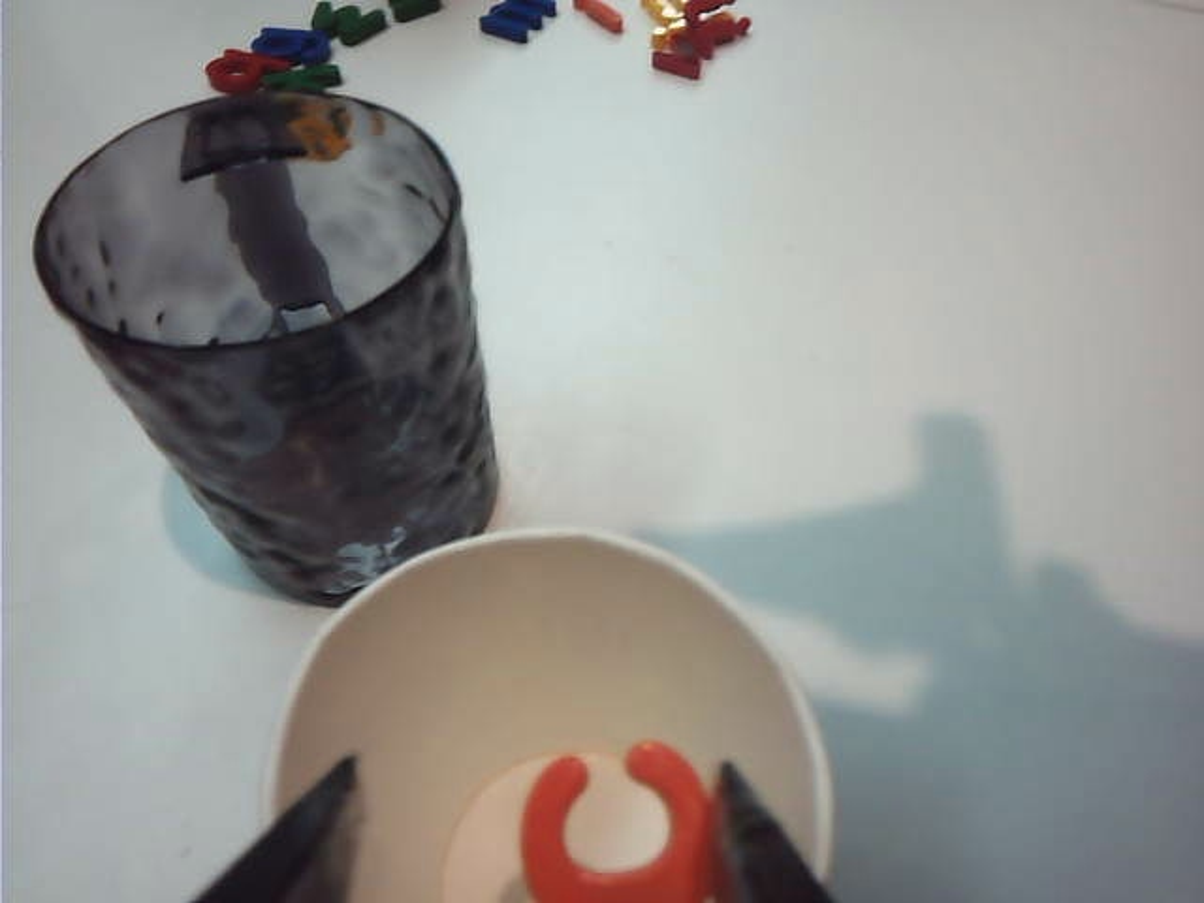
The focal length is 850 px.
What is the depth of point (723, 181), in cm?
32.5
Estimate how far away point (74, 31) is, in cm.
37.9
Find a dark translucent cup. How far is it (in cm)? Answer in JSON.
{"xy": [253, 258], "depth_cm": 21.1}
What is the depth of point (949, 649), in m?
0.214
